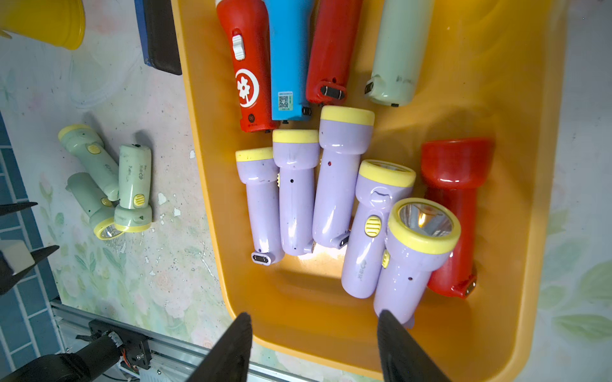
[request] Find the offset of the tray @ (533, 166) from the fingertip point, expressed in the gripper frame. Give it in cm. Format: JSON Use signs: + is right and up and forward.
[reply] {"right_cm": 12.6, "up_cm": 4.9, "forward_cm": 5.4}
